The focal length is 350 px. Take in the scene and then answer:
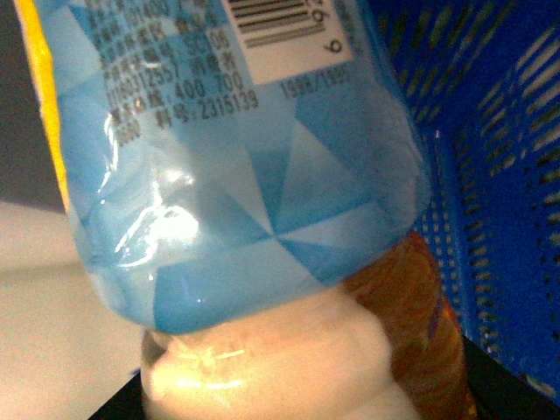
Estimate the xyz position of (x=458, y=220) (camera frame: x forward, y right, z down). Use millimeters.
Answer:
(422, 217, 8)

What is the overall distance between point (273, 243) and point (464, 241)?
1.347ft

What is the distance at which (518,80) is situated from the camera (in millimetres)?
300

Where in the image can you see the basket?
(499,175)

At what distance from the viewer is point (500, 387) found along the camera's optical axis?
2.64 inches

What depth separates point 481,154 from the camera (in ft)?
1.208

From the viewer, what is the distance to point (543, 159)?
0.286 meters

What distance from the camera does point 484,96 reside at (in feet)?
1.131

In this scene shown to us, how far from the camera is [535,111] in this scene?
289 millimetres

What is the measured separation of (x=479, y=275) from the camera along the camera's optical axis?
1.309 feet

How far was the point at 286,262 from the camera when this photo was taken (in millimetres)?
71

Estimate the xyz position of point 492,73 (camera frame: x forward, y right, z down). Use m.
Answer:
(0.321, 0.197, -0.131)

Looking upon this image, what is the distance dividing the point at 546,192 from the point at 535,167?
0.91 inches
